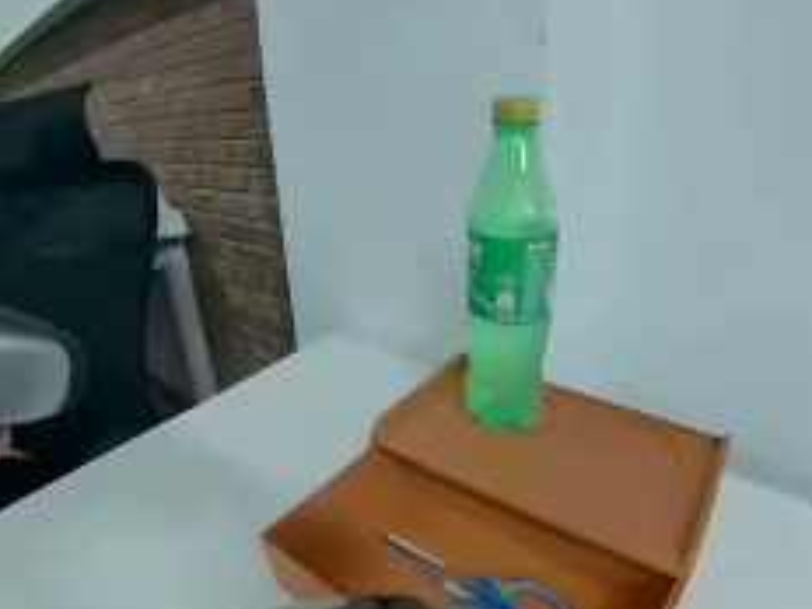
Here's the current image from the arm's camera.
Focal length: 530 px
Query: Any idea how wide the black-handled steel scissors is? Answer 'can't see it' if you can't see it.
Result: can't see it
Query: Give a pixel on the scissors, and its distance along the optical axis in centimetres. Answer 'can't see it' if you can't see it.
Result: [481, 589], 33.4 cm
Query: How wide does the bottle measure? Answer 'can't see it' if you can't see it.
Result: 5.7 cm
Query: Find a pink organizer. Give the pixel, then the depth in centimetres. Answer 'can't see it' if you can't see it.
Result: can't see it
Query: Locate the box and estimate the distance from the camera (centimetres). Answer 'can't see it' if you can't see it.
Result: [638, 498], 32.5 cm
